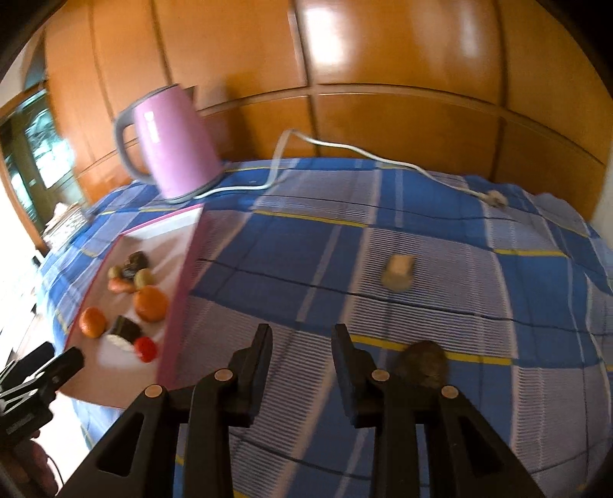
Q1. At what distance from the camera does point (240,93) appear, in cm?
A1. about 40.4 cm

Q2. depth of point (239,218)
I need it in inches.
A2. about 12.9 in

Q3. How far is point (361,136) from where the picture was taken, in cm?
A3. about 40.4 cm

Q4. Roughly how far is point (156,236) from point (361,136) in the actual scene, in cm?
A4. about 42.0 cm

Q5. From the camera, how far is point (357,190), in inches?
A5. about 13.5 in

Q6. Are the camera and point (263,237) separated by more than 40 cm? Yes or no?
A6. no

